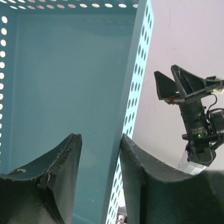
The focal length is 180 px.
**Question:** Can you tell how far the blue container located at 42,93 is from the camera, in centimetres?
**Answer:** Depth: 24.4 centimetres.

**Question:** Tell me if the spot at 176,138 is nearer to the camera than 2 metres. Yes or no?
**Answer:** yes

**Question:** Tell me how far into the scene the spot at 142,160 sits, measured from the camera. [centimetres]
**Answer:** The spot at 142,160 sits about 8.8 centimetres away.

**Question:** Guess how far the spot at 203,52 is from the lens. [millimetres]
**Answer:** Around 800 millimetres.

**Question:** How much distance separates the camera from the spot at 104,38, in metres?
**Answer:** Somewhere near 0.210 metres.

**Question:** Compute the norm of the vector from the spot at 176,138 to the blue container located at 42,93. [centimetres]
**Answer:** My estimate is 78.3 centimetres.

